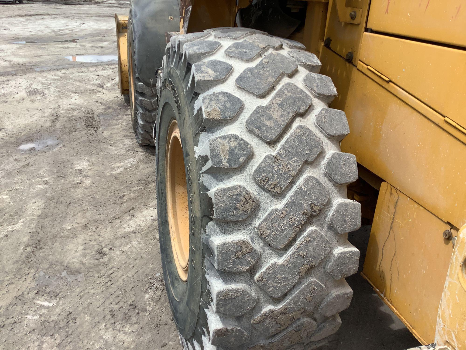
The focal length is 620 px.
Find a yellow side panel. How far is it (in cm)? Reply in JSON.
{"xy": [407, 259], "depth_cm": 239.6}
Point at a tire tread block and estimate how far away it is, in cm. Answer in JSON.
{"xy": [294, 263], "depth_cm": 231.8}
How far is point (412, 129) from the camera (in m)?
2.323
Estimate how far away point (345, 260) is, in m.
2.375
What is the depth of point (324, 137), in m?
2.388
